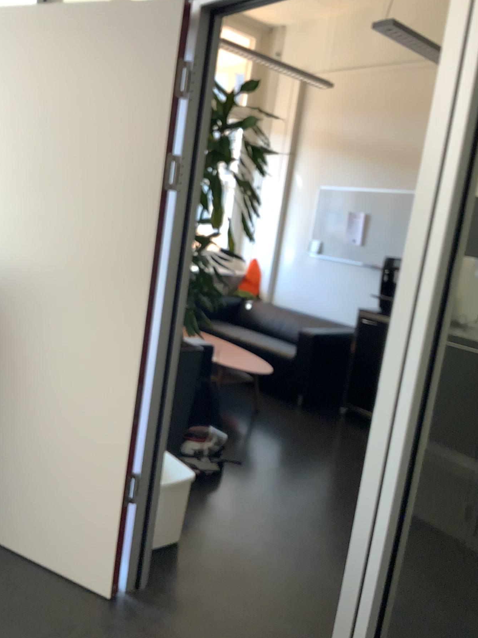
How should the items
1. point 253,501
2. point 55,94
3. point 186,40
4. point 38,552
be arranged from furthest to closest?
point 253,501 > point 38,552 > point 55,94 > point 186,40

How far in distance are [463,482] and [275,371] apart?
1872 mm

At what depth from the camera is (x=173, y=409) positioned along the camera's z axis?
3.08 metres

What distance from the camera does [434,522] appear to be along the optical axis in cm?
313

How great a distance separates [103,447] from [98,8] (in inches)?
60.2

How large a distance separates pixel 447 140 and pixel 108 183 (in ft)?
3.98

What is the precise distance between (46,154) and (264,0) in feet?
3.13

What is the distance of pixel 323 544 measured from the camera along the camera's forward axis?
2735 millimetres

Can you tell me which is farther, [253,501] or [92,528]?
[253,501]

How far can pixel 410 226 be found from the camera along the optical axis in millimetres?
1277

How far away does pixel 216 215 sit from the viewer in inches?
107

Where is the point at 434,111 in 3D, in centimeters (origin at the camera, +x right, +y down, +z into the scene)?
(42, -44, 123)

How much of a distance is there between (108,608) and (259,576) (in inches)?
25.0

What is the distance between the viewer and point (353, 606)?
1377 millimetres

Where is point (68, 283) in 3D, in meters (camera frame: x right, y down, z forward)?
(-0.62, -0.13, 2.13)

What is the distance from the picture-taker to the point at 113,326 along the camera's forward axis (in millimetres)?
2058

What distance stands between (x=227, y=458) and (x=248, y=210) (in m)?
1.51

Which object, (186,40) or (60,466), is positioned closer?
(186,40)

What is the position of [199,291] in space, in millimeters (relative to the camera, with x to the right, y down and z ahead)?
(-195, -140, 2923)

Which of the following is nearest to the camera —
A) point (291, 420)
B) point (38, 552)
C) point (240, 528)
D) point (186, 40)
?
point (186, 40)

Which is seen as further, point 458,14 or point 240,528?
point 240,528

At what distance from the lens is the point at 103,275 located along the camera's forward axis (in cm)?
206

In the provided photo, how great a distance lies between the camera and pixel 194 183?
2.04 meters
